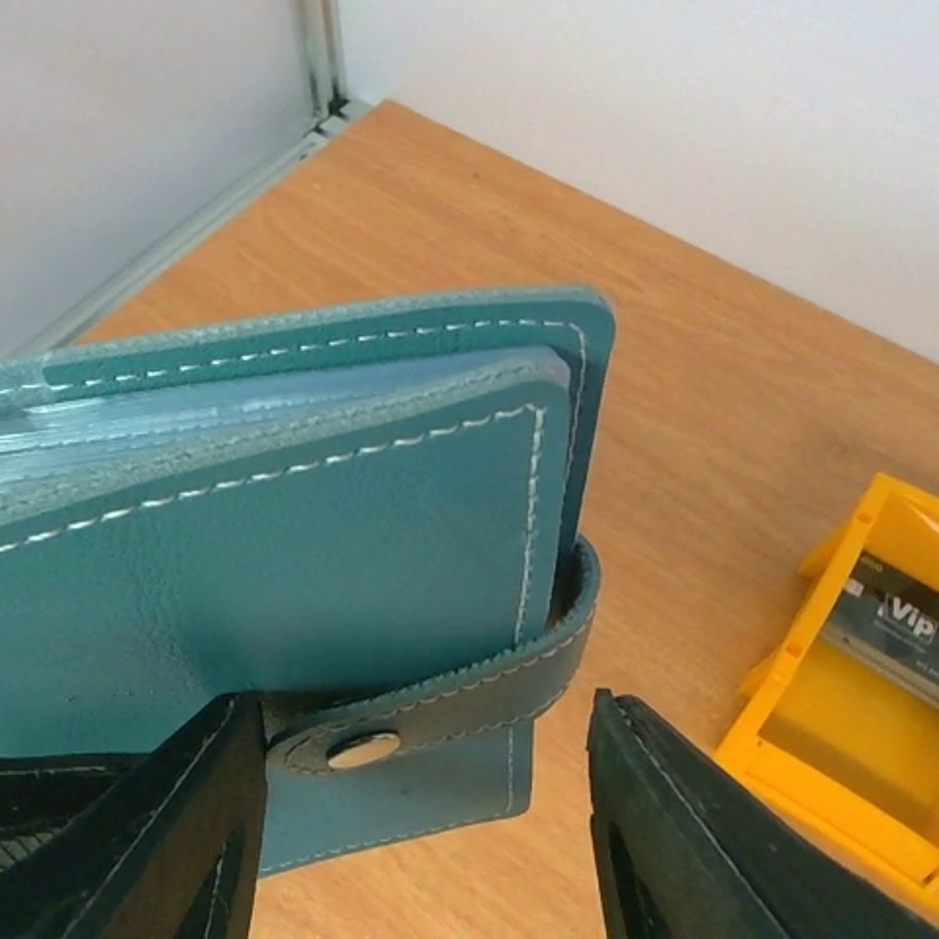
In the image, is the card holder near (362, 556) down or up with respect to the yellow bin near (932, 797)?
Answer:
Up.
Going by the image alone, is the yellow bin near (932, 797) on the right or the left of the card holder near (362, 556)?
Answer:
Right.
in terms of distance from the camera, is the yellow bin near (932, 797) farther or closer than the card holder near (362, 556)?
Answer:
Farther.
